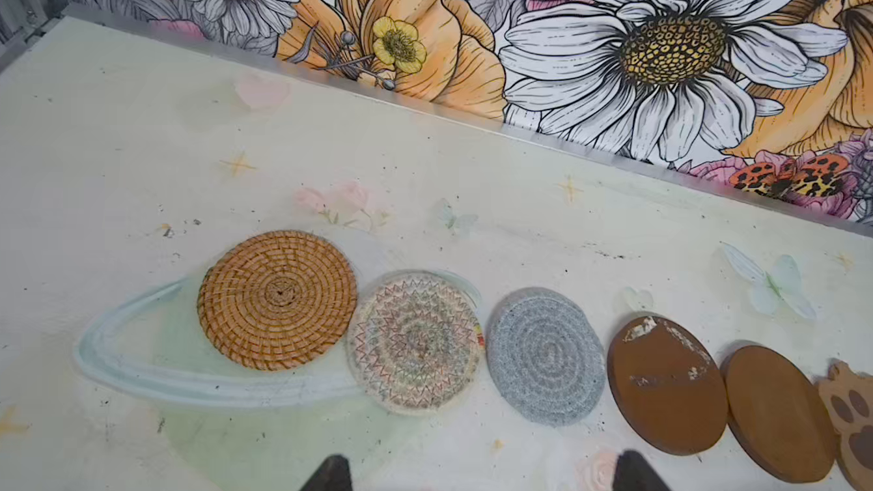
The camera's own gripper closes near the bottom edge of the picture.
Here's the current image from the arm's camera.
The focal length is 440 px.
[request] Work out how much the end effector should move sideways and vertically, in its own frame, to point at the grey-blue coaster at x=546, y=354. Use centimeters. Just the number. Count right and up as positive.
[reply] (5.5, -16.1)
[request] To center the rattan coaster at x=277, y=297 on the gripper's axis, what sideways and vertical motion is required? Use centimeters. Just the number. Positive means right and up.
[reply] (-15.2, -10.2)
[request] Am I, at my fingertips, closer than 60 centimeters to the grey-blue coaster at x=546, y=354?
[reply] Yep.
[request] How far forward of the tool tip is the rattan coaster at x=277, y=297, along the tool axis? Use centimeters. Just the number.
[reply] 21.4
